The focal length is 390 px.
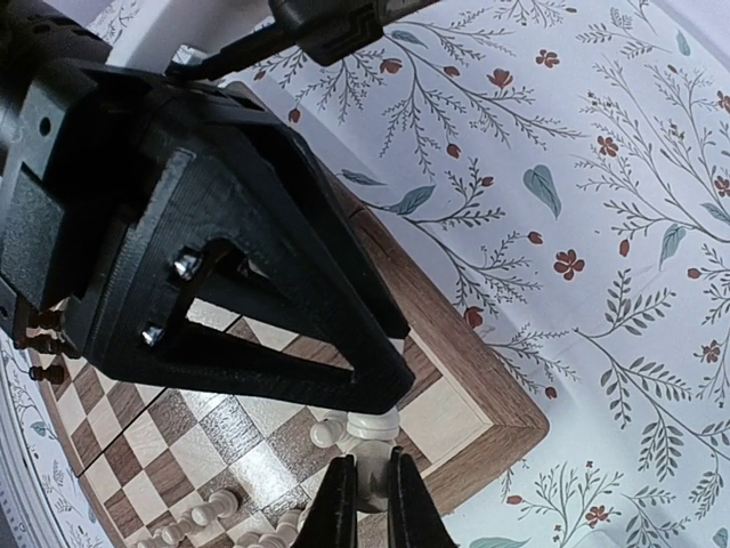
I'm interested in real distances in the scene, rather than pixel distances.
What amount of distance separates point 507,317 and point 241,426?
0.15 meters

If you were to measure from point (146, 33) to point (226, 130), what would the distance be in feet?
0.13

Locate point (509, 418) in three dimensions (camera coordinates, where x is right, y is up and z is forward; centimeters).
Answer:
(6.5, -6.7, 16.0)

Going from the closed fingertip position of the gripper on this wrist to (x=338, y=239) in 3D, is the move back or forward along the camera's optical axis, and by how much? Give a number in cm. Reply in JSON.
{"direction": "forward", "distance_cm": 2.6}

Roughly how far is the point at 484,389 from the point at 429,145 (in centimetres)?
14.1

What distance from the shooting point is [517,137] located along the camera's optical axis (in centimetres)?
21.1

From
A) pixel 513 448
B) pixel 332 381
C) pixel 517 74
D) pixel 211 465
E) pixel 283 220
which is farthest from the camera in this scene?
pixel 517 74

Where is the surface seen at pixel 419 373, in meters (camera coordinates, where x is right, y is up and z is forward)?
(0.024, -0.047, 0.174)

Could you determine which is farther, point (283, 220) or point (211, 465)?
point (211, 465)

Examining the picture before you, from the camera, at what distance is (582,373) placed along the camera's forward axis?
0.583ft

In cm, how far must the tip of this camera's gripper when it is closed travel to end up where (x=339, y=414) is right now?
8.2

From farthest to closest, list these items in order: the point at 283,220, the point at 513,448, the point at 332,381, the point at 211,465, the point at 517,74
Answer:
the point at 517,74
the point at 211,465
the point at 513,448
the point at 332,381
the point at 283,220

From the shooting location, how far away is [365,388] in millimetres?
97

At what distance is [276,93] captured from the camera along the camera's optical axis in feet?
0.84

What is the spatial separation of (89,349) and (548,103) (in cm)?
25.7

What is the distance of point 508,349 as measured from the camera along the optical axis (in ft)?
0.62

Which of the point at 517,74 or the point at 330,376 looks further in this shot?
the point at 517,74

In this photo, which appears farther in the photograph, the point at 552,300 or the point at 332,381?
the point at 552,300

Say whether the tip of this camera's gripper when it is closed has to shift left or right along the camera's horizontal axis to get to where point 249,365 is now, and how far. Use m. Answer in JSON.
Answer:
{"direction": "left", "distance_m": 0.030}

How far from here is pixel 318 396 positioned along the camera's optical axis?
0.10m

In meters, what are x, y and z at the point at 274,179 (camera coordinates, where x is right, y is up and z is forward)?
(-0.020, 0.019, 0.080)

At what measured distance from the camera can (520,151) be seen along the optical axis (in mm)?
209

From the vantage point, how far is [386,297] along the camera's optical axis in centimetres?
12.4

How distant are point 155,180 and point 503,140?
0.20 meters

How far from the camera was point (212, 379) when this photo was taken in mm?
87

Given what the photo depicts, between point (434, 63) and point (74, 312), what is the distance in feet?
0.81

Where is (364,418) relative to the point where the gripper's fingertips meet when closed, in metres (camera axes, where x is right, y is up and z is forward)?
(-0.002, 0.010, 0.012)
